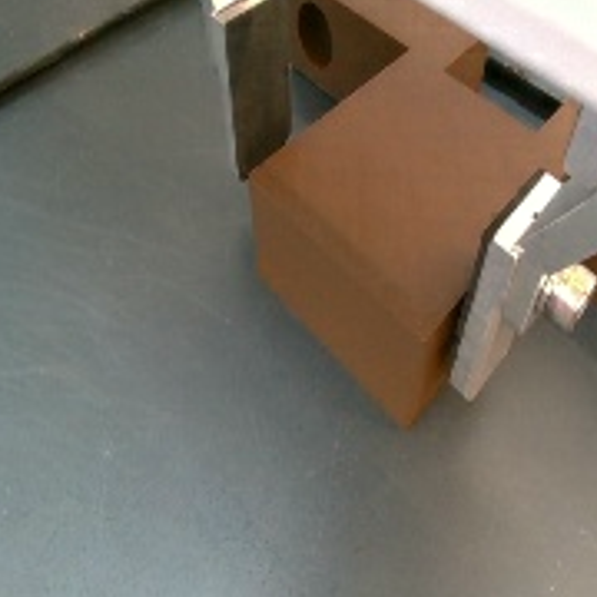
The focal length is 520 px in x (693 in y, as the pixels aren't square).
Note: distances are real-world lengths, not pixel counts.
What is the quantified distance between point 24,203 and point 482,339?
154 millimetres

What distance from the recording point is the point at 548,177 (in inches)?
4.64

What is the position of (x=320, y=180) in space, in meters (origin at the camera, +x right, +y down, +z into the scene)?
(0.006, -0.023, 0.140)

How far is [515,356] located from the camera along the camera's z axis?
0.487 ft

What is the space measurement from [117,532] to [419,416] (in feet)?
0.262

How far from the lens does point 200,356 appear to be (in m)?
0.150

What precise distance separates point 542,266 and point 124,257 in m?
0.124

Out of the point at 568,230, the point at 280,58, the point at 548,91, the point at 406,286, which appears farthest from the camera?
the point at 548,91

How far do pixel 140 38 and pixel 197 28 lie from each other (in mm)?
25

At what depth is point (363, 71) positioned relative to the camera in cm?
19.4

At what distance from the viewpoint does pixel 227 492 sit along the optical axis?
12.8 centimetres

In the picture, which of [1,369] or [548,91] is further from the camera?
[548,91]

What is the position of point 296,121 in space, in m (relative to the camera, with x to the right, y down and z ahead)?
(0.000, -0.051, 0.206)

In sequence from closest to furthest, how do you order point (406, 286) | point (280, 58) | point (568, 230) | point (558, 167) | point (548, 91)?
point (568, 230), point (406, 286), point (558, 167), point (280, 58), point (548, 91)

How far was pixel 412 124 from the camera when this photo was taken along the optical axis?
153 mm

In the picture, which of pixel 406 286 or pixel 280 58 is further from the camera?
pixel 280 58

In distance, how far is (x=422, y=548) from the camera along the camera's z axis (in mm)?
120

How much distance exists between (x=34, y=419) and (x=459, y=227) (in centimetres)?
11.8

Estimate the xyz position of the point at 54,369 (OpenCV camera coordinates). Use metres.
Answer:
(-0.068, 0.015, 0.148)

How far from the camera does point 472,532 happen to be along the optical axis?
0.122 meters

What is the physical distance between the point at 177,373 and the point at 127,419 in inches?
0.64

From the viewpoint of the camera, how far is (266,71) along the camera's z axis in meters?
0.165

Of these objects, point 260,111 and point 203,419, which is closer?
point 203,419
